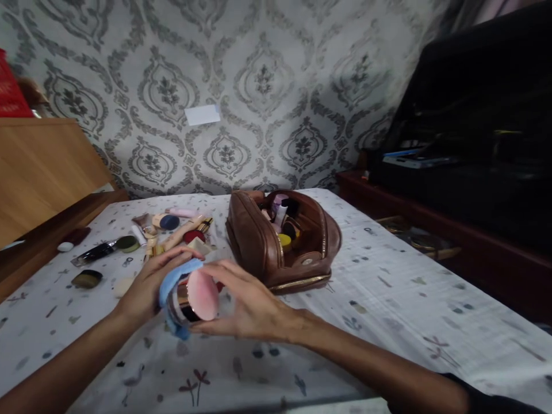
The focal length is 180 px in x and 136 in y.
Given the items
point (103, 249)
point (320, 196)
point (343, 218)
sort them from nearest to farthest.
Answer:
point (103, 249) → point (343, 218) → point (320, 196)

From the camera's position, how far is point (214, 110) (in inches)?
25.90

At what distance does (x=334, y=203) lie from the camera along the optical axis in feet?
2.262

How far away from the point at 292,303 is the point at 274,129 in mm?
799

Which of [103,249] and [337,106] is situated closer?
[103,249]

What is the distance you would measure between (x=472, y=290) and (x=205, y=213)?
61.8 cm

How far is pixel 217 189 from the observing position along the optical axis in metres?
0.884

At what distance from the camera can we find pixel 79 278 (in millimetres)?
292

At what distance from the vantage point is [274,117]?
75.6 cm

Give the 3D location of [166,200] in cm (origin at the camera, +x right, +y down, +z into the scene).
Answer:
(-45.1, -3.4, 66.3)

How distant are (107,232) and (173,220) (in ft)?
0.773

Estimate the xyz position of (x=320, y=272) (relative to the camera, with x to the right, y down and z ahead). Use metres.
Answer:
(0.073, 0.157, 0.361)

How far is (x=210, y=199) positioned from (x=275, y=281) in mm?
478

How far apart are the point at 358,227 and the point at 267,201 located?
10.36 inches

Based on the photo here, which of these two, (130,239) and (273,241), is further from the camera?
(130,239)

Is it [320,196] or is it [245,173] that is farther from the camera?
[245,173]

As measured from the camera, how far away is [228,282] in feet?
0.694

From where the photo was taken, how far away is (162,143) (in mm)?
673

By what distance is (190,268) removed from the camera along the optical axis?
0.683ft

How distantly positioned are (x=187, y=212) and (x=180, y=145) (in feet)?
1.381

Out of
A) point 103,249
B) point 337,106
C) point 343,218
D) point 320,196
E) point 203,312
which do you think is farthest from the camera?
point 337,106

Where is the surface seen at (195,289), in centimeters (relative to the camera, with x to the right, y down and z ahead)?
(-9.2, 12.6, 19.3)

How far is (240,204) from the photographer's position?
386 millimetres
